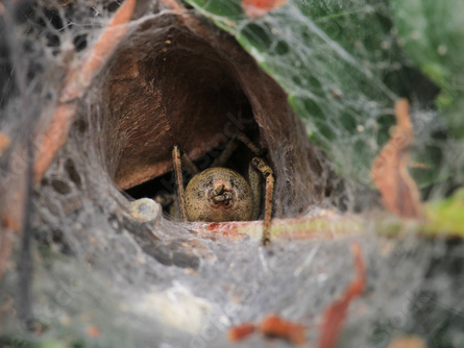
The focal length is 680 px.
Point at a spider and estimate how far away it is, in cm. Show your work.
Location: (225, 189)
Endpoints: (176, 181), (272, 195)
Apparent size = sqrt((272 - 176)^2 + (195 - 181)^2) = 97 px
Real size: about 1.1 cm
Distance from the camera = focal length * real size / apparent size = 680 * 1.1 / 97 = 7.7 cm
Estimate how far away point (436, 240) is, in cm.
5.4
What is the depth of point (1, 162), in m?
0.06
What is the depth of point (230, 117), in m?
0.08
